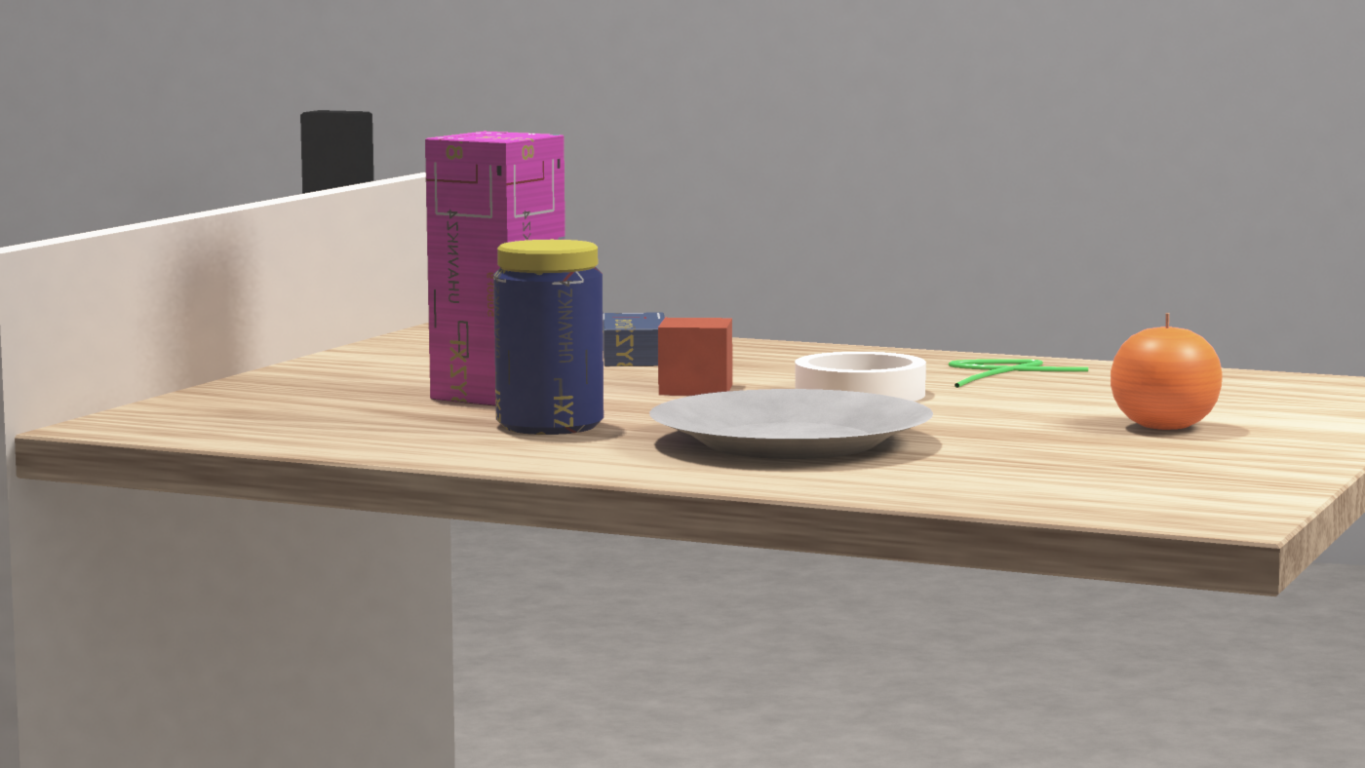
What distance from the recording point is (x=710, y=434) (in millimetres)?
1838

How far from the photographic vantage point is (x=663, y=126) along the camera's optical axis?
17.580 ft

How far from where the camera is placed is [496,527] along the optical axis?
18.024ft

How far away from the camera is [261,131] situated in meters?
5.570

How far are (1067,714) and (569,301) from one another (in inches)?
95.88

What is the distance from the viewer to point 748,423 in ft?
6.435

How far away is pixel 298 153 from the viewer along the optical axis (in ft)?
18.234

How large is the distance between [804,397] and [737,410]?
0.051 m

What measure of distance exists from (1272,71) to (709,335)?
3.171 metres

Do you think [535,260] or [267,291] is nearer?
[535,260]

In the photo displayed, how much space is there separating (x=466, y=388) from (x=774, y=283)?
330.2cm

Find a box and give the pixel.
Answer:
[631, 338]

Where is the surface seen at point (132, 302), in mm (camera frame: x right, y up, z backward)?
(-393, 58, -2072)

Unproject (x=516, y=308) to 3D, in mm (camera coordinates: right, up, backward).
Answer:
(-111, 50, -1935)

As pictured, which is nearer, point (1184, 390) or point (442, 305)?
point (1184, 390)

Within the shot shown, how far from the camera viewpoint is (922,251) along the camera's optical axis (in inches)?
207.41

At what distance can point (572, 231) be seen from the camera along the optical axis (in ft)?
17.840

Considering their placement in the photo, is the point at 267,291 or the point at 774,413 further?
the point at 267,291
